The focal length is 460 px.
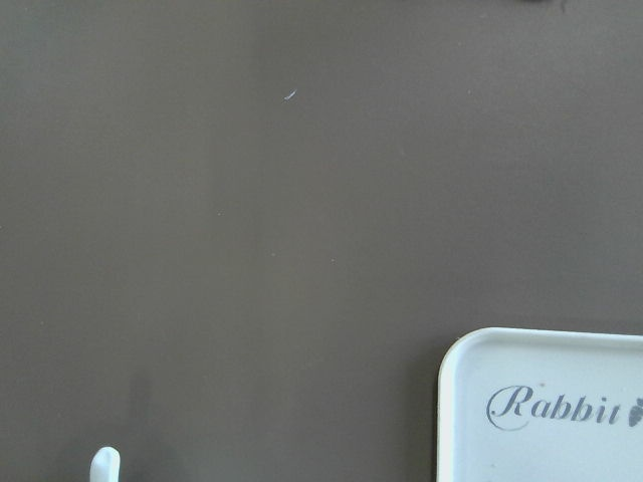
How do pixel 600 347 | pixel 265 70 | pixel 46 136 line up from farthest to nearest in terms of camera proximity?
pixel 46 136 > pixel 265 70 > pixel 600 347

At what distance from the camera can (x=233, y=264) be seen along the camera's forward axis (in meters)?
0.341

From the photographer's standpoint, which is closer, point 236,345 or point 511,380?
point 511,380

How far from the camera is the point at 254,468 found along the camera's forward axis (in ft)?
1.062

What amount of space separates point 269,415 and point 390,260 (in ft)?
0.449

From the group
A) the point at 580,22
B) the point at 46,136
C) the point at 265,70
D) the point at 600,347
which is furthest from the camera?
the point at 46,136

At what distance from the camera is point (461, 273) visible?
11.82 inches

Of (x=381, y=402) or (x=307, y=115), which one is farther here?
(x=307, y=115)

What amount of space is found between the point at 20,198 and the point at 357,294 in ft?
0.990

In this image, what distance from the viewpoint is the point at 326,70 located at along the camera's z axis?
0.336 meters

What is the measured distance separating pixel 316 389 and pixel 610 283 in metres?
0.196

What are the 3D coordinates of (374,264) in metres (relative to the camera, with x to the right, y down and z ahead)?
(0.035, 0.017, 0.315)

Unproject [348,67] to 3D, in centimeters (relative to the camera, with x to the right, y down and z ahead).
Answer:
(1.8, -12.3, 33.1)

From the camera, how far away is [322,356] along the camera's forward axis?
1.045 feet

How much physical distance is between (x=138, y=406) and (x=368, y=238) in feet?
0.706

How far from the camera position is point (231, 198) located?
0.346 meters

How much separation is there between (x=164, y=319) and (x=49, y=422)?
13.1 centimetres

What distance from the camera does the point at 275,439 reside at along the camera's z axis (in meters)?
0.322

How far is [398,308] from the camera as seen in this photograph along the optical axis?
0.308m

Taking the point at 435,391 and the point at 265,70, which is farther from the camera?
the point at 265,70

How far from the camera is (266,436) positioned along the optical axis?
1.062ft

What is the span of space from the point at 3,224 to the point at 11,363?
0.118m

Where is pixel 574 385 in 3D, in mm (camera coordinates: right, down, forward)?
(150, 87, 276)
